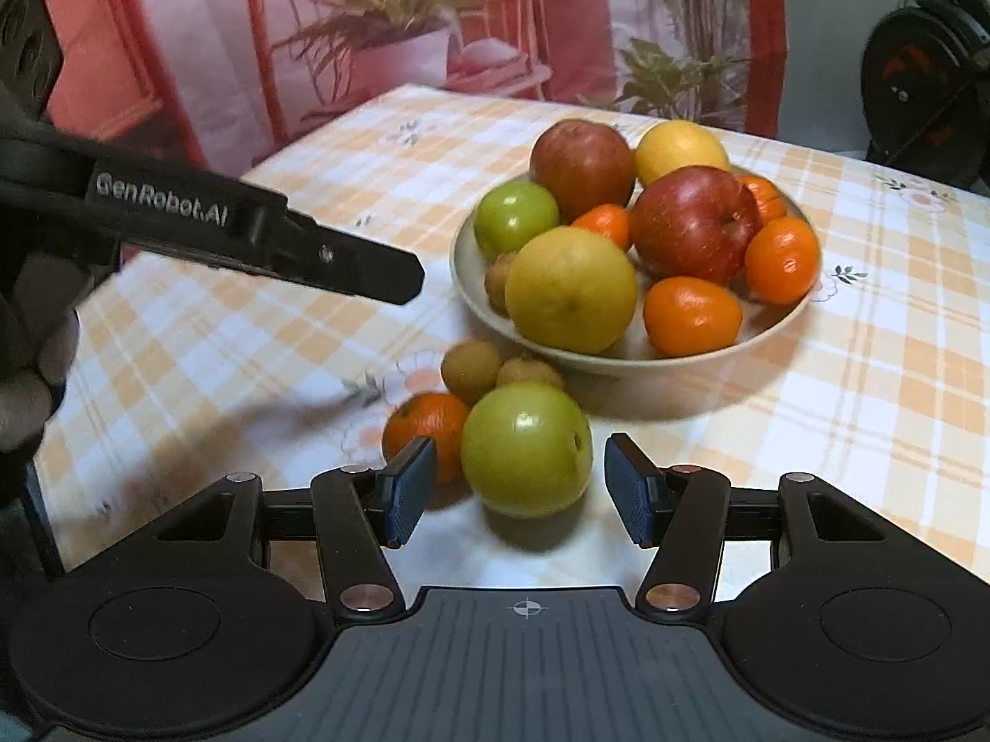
To place the fruit plate at (469, 272) at the large yellow citrus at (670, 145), the robot would have to move it horizontally to the right in the image.
In this shot, the vertical image direction of the large yellow citrus with respect to the fruit plate at (469, 272) is up.
the green apple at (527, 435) is the destination; in depth from the camera, the fruit plate at (469, 272) goes closer
Pushing the green apple to the large yellow citrus moves it, in depth from the camera, farther
The answer for where the green apple is vertically in the image relative to the large yellow citrus is down.
